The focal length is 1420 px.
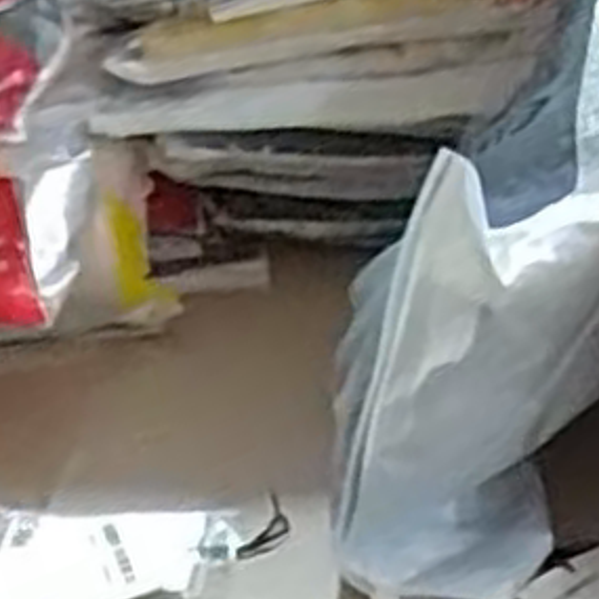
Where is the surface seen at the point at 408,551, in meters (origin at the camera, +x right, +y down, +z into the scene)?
(0.053, 0.123, 0.698)

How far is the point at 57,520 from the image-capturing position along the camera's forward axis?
77.2 cm

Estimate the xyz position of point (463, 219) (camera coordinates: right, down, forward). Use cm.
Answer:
(6.7, -3.3, 58.0)

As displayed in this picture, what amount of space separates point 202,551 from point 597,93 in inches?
12.51

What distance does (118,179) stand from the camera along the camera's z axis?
100.7 centimetres

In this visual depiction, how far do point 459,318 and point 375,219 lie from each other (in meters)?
0.469

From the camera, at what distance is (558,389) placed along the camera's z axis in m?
0.687

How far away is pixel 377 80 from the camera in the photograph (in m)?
1.066

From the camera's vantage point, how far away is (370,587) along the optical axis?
0.682m

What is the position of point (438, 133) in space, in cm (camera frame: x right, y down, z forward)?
(10.0, -12.1, 102.7)

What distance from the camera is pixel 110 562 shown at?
742 millimetres

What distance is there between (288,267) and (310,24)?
0.185m

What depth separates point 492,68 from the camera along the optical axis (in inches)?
39.93

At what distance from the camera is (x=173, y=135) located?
1.070m

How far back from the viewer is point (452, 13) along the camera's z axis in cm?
104.9
